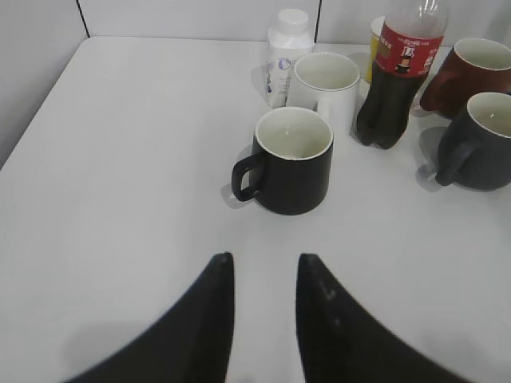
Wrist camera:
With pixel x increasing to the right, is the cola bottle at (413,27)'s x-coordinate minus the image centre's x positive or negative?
Positive.
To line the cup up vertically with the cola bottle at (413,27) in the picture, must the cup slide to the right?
Yes.
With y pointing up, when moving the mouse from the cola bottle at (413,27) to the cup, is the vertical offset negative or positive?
Negative.
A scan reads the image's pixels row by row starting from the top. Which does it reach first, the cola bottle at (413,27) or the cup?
The cola bottle.
